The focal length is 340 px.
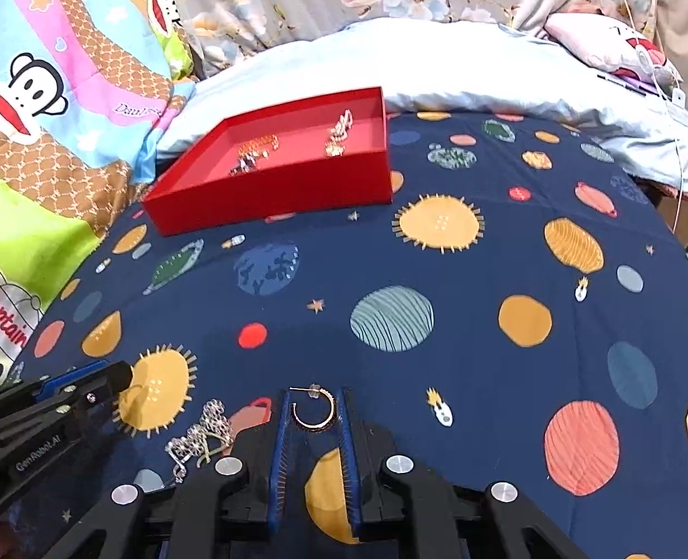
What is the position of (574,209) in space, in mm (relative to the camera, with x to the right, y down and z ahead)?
(201, -66, 245)

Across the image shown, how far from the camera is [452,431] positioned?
14.5 centimetres

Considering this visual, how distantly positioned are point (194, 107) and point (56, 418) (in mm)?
725

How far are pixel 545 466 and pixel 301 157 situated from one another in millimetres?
383

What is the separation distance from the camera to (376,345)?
0.188 m

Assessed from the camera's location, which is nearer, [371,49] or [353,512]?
[353,512]

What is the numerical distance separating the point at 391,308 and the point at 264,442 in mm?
136

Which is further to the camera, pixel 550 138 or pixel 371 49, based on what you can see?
pixel 371 49

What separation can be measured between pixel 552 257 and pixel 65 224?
545 millimetres

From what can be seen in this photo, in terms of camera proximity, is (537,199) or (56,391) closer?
(56,391)

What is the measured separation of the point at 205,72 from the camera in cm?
101.9

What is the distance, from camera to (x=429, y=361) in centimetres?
17.5

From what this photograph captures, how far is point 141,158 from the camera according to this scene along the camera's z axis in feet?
1.545

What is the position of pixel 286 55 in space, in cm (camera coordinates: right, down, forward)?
(-15.9, -71.1, 89.9)

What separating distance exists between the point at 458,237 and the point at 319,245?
10.4cm

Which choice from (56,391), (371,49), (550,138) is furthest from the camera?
(371,49)

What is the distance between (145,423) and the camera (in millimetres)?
173

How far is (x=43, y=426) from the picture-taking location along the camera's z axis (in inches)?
3.27

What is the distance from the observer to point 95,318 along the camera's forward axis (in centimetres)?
25.7

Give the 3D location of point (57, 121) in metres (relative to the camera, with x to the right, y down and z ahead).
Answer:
(-0.500, -0.311, 0.404)

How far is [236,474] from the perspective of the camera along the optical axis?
0.065m

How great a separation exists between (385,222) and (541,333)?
0.470 feet

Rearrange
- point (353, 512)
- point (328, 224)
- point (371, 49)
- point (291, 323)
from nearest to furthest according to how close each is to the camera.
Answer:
point (353, 512)
point (291, 323)
point (328, 224)
point (371, 49)
